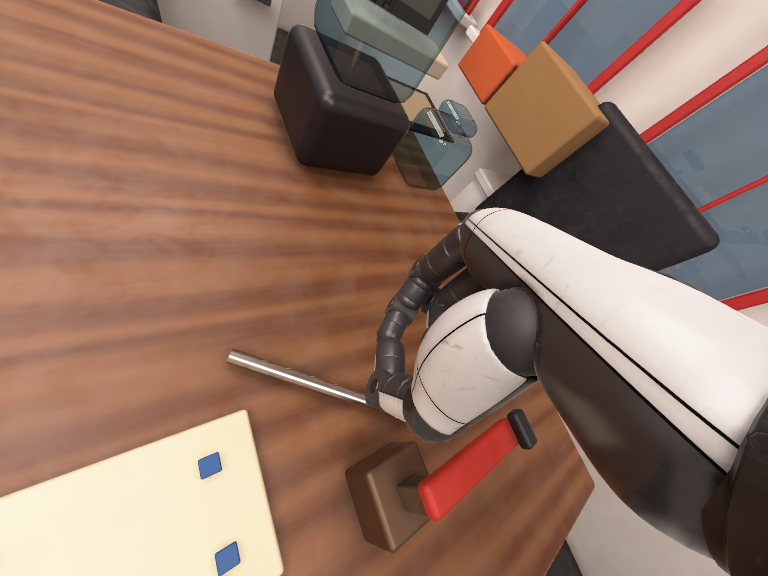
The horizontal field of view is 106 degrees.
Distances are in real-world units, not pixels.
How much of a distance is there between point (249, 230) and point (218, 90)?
26.1 cm

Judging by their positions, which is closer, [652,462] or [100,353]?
[652,462]

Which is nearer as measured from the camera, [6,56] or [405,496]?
[405,496]

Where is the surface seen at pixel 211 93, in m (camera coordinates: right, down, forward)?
(-0.264, -0.298, 0.441)

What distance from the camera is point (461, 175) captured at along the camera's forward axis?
62.97 inches

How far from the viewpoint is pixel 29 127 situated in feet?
0.965

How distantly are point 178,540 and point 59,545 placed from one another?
0.069 meters

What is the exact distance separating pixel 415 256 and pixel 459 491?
36.4 centimetres

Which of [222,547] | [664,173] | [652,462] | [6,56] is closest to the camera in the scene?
[652,462]

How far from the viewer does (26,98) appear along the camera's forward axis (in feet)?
0.998

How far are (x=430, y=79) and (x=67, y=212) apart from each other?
6.213 ft

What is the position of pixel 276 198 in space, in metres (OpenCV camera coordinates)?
(-0.157, -0.131, 0.420)

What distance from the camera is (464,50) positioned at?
1.492 m

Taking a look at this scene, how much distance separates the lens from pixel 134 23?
0.421m

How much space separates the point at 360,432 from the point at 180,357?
206 mm

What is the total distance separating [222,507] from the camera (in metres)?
0.242

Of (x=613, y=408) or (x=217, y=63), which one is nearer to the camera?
(x=613, y=408)

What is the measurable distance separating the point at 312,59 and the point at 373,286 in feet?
1.073

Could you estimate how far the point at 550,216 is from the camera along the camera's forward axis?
0.961 metres

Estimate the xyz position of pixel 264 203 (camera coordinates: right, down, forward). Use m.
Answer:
(-0.168, -0.119, 0.405)

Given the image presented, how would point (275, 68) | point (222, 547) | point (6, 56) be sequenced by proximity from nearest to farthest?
point (222, 547)
point (6, 56)
point (275, 68)

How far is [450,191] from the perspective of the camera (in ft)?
5.475

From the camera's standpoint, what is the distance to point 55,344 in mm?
237
